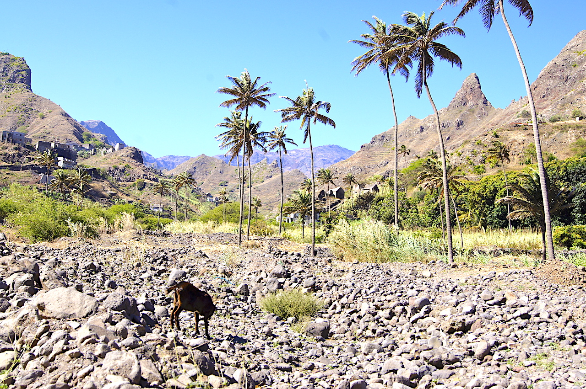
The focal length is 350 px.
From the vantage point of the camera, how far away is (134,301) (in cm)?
481

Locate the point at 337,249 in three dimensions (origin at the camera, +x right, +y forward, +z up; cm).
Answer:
(194, 1517, -240)

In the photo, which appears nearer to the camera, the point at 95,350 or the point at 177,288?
the point at 95,350

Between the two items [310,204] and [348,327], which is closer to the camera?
[348,327]

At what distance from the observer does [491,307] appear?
251 inches

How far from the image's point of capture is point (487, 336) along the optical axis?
5.17 m

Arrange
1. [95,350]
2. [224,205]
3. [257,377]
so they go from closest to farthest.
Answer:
[95,350]
[257,377]
[224,205]

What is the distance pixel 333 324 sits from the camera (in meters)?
7.02

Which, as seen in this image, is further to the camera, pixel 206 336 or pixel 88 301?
pixel 206 336

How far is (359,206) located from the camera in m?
57.0

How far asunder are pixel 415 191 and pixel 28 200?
45.6 m

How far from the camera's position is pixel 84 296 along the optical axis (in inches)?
165

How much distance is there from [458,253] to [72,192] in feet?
232

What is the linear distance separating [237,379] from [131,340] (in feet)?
3.64

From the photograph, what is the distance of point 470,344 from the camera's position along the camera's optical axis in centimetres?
506

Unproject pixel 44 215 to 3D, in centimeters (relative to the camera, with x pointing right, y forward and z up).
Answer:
(-1368, 1922, -118)

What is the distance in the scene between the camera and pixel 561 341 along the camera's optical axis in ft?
15.8

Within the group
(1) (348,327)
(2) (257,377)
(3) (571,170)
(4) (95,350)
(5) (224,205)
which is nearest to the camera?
(4) (95,350)

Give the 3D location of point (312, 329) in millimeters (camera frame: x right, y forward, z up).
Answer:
(359, 6305, -2444)

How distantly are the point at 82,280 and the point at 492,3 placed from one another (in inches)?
672

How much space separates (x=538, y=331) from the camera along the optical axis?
17.1 ft

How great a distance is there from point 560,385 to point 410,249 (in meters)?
10.3

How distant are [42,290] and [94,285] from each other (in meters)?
2.74
